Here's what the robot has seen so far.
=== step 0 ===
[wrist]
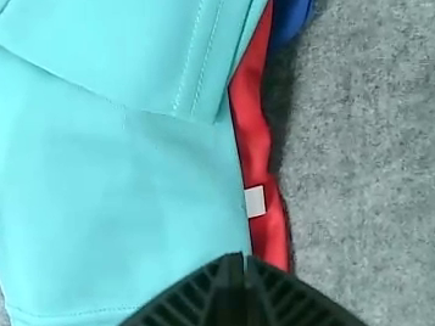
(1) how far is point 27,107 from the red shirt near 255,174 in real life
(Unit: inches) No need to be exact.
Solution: 4 in
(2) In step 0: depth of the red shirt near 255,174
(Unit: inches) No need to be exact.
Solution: 10 in
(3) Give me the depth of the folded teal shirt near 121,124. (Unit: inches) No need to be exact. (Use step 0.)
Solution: 9 in
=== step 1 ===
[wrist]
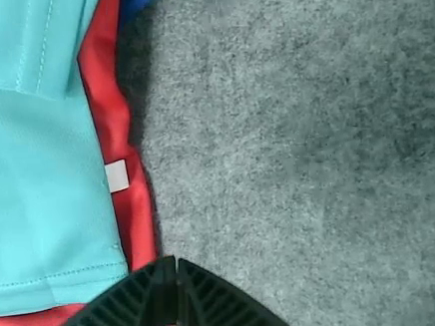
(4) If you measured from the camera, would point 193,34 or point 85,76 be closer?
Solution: Point 85,76
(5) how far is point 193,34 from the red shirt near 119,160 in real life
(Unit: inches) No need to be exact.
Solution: 3 in
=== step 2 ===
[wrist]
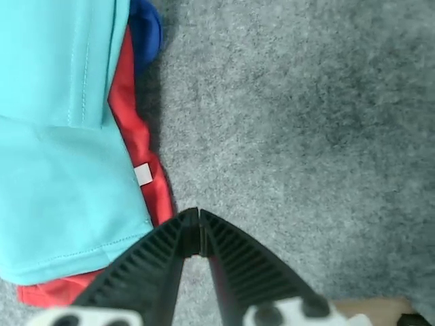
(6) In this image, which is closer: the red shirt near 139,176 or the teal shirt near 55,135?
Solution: The teal shirt
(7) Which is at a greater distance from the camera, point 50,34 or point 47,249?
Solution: Point 47,249
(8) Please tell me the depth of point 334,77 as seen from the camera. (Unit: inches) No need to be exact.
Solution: 8 in
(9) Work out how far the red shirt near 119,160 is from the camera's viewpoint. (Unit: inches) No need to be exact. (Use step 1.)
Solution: 8 in
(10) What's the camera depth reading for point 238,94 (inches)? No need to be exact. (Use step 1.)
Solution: 8 in
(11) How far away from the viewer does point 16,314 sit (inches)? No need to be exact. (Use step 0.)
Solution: 11 in
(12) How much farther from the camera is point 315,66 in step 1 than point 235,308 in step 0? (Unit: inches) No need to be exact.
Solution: 3 in
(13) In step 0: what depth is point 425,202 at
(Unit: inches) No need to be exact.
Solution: 9 in
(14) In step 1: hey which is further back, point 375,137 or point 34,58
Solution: Point 375,137
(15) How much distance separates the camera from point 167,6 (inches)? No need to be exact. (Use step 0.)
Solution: 8 in
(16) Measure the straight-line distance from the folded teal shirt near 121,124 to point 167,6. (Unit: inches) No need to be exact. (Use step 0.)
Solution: 2 in
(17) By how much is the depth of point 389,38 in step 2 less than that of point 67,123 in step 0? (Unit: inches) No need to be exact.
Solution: 2 in
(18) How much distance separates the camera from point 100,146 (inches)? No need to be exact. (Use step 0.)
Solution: 9 in
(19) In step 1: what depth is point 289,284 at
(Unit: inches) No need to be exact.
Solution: 8 in
